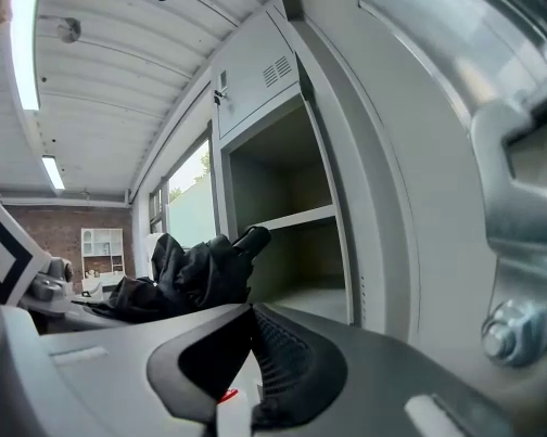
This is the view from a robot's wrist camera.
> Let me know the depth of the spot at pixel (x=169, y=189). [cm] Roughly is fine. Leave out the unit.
242
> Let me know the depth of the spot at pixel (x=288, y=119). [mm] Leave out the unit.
313
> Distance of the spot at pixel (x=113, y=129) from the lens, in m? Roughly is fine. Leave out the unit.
1.38
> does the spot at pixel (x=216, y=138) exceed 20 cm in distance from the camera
yes
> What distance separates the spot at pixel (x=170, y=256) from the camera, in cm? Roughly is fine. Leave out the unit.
15
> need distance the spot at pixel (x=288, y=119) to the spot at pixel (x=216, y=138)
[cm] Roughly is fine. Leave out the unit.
20
